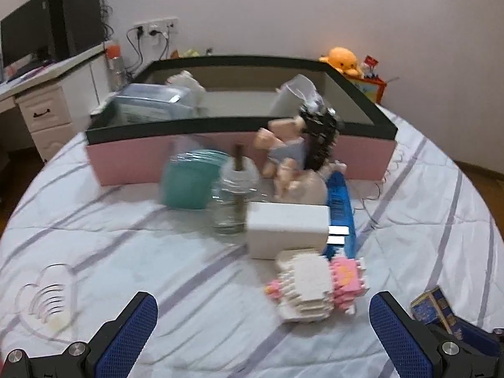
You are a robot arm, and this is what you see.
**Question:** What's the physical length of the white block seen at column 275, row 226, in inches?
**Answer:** approx. 1.9 inches

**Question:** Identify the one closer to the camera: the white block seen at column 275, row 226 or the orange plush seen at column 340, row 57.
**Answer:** the white block

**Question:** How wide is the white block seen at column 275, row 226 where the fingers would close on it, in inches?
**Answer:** approx. 1.1 inches

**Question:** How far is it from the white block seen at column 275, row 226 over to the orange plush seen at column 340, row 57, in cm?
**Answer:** approx. 117.4 centimeters

